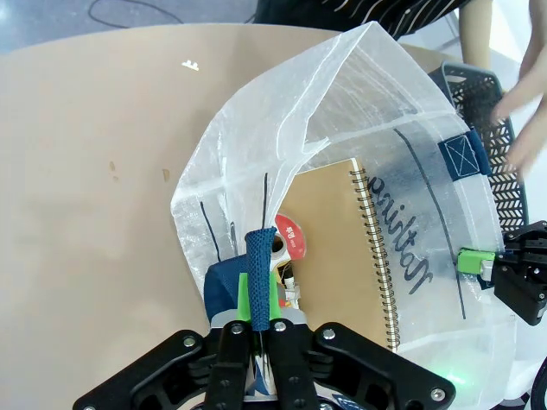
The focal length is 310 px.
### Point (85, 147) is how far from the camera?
~29.2 centimetres

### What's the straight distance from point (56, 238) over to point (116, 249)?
~6.8 centimetres

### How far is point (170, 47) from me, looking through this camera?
~34.0 centimetres

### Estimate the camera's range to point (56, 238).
~27.1 centimetres

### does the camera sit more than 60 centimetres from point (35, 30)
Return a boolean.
True

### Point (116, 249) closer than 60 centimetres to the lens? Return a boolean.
True

